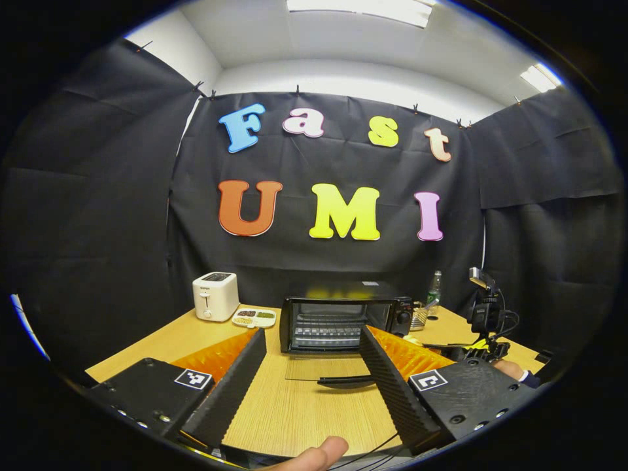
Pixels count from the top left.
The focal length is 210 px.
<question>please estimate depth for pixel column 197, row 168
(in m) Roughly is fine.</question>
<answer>0.85 m</answer>
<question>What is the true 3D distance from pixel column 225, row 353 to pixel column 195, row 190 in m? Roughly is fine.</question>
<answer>0.96 m</answer>
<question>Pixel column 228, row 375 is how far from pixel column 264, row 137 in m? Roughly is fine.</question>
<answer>1.09 m</answer>
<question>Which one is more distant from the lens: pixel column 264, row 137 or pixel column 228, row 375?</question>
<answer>pixel column 264, row 137</answer>
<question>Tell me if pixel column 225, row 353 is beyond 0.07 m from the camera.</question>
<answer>yes</answer>
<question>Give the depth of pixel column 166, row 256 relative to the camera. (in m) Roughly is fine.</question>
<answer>0.79 m</answer>
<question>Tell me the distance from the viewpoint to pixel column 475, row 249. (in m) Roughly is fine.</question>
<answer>0.89 m</answer>
